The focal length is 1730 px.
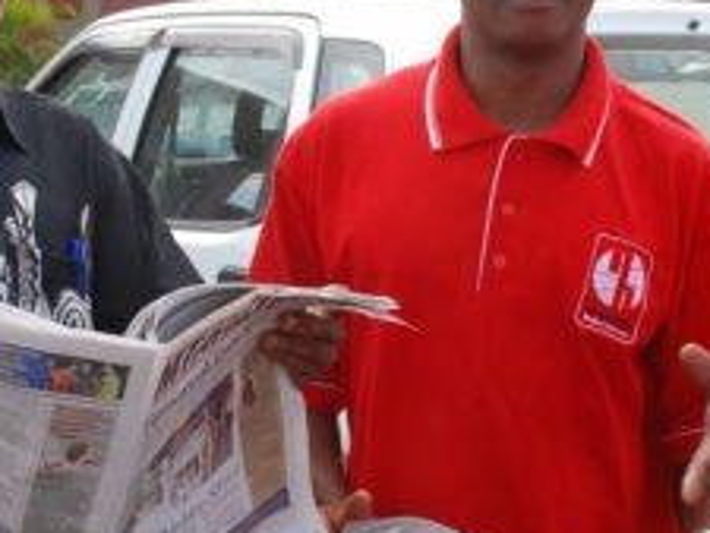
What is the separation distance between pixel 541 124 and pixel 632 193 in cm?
16

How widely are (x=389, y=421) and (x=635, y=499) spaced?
33 cm

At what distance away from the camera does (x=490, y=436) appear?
7.01ft

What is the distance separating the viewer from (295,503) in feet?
6.49

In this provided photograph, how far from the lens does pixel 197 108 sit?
4.89 meters

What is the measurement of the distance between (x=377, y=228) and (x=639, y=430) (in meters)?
0.43

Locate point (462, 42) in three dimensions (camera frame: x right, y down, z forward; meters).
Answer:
(0.15, -0.30, 2.35)

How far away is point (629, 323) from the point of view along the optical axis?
84.5 inches

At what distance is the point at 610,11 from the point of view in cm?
423

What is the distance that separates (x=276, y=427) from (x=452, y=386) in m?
0.26

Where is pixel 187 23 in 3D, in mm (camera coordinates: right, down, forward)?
(-477, -696, 5046)

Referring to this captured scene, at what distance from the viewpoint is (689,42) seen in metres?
4.36

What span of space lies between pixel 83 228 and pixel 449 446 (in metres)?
0.53

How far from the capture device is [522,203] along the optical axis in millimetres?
2165

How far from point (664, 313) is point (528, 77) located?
1.18 feet

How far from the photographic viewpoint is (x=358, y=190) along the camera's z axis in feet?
7.37

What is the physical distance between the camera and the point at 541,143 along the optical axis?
2.20 meters

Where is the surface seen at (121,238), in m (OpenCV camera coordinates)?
(-0.29, -0.04, 2.21)
